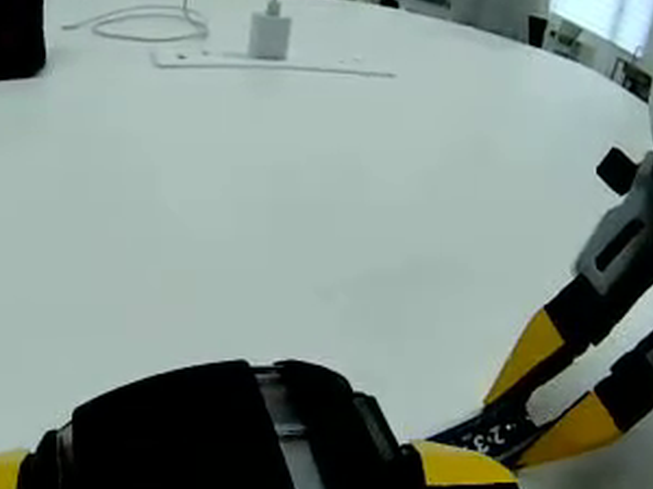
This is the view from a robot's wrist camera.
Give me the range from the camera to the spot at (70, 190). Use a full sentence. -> Relative to the camera, the spot at (70, 190) sits at a depth of 24.2 centimeters.
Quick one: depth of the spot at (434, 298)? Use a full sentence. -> The image puts the spot at (434, 298) at a depth of 24.4 centimeters.
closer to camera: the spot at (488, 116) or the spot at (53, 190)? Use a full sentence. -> Between the spot at (488, 116) and the spot at (53, 190), the one more in the foreground is the spot at (53, 190).
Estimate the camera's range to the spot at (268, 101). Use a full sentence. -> The z-distance from the camera to the spot at (268, 101) is 40.4 centimeters.
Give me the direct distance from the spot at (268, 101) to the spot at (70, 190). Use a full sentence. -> The distance from the spot at (268, 101) to the spot at (70, 190) is 21.4 centimeters.
